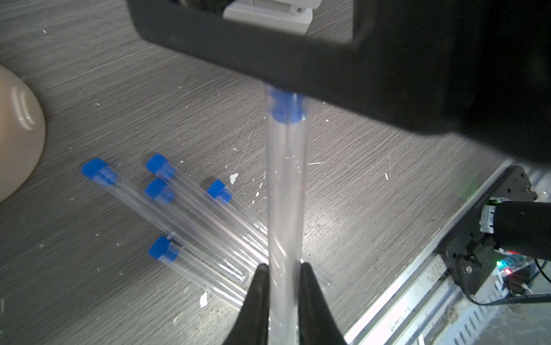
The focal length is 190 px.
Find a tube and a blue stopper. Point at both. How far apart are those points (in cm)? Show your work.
Tube: pixel (226, 198), depth ≈ 18.5 cm
Blue stopper: pixel (159, 249), depth ≈ 16.6 cm
Difference across the image ≈ 6.6 cm
Depth difference = 18.5 - 16.6 = 1.9 cm
Straight-line distance = sqrt(difference across the image^2 + depth difference^2) = sqrt(6.6^2 + 1.9^2) = 6.9 cm
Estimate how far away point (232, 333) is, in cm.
5.8
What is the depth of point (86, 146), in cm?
16.2
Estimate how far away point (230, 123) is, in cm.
19.7
